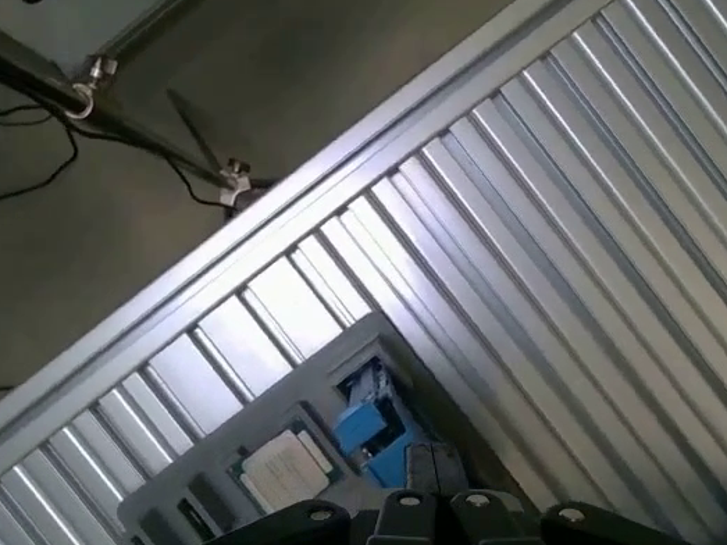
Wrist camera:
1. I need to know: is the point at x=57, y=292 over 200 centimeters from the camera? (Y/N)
N
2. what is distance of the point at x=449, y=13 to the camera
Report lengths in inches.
46.0
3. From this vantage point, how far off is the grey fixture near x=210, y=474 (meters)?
0.334
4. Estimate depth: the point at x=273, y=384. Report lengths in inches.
13.4
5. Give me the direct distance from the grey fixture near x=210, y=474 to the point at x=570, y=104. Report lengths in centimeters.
31.9
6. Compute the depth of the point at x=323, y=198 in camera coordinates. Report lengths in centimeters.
34.3
